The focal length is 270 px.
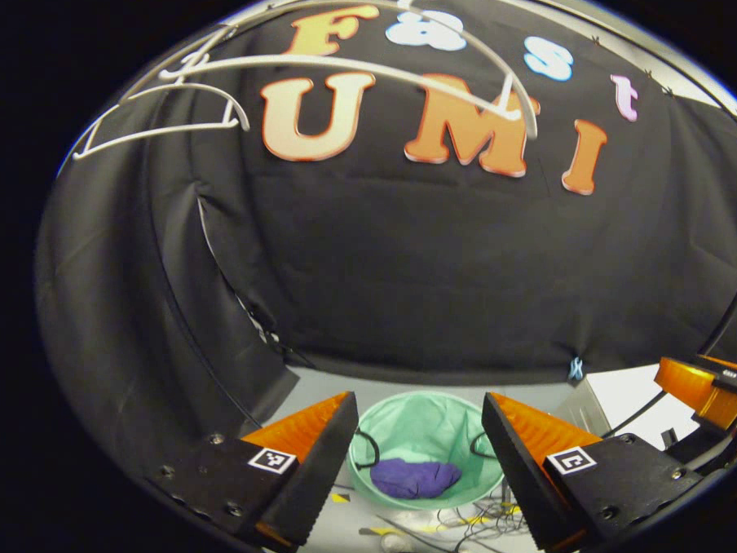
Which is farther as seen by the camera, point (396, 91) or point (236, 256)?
point (236, 256)

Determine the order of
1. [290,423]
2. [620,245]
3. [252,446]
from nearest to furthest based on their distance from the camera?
[252,446] < [290,423] < [620,245]

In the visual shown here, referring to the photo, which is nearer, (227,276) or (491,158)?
(491,158)

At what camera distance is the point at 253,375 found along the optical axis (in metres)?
0.89

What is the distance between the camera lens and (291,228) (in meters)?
0.77

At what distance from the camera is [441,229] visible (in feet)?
2.30

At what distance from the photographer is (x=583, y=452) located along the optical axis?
0.04m

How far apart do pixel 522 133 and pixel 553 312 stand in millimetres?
741

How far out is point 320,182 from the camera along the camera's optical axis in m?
0.68

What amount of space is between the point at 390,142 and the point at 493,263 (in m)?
0.50

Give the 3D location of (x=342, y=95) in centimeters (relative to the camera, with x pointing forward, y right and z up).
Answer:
(52.0, -10.2, 52.7)

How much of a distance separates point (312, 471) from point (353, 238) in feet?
2.36

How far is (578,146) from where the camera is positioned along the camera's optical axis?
500 millimetres

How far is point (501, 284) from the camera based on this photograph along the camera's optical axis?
2.501ft

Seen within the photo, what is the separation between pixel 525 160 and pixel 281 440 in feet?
2.63

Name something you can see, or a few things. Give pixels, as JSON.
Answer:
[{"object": "purple garment", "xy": [415, 478]}, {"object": "laundry hamper", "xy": [426, 445]}, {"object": "loose cables", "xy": [472, 523]}]

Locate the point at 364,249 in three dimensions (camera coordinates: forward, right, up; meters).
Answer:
(0.768, -0.013, 0.091)

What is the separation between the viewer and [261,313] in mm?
944
